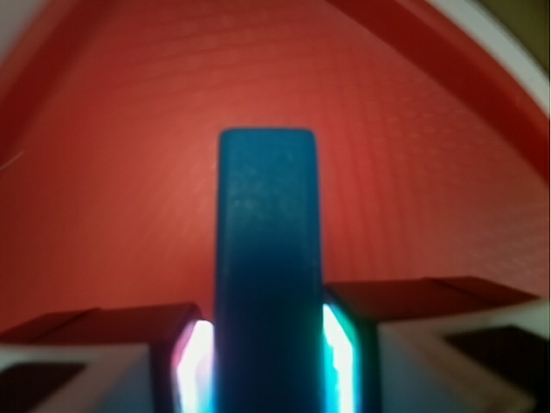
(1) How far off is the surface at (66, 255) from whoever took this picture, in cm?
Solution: Maybe 13.6 centimeters.
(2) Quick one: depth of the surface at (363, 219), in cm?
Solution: 14.0 centimeters.
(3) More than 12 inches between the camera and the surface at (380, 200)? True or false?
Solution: False.
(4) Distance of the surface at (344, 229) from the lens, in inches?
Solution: Its depth is about 5.5 inches.
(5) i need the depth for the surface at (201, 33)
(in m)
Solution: Maybe 0.140 meters.
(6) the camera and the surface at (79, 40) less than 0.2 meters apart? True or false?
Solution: True.
